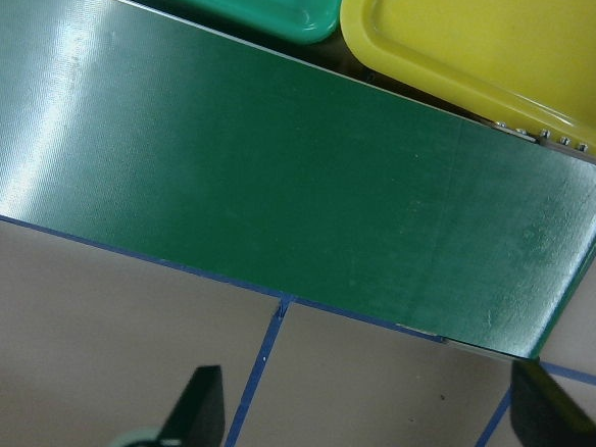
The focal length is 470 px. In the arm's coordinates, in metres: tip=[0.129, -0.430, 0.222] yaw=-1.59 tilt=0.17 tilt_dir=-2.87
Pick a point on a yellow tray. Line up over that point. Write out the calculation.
Yellow tray: at (534, 43)
Going straight down, the gripper lands at: (334, 224)
Error right in the picture: about 0.153 m
Error up in the picture: about 0.113 m
Picture right, in the arm's axes = (cos(yaw), sin(yaw)) = (cos(-1.59), sin(-1.59)) = (-0.019, -1.000)
Picture up, in the arm's axes = (-sin(yaw), cos(yaw)) = (1.000, -0.019)
Move = error right * picture right + error up * picture up = 0.153 * (-0.019, -1.000) + 0.113 * (1.000, -0.019) = (0.110, -0.155) m
Goal = tip + move = (0.129, -0.430) + (0.110, -0.155) = (0.239, -0.585) m
Distance to move = sqrt(0.110^2 + (-0.155)^2) = 0.190 m
Lined up already (within 0.02 m)? 0.190 >= 0.02, so no
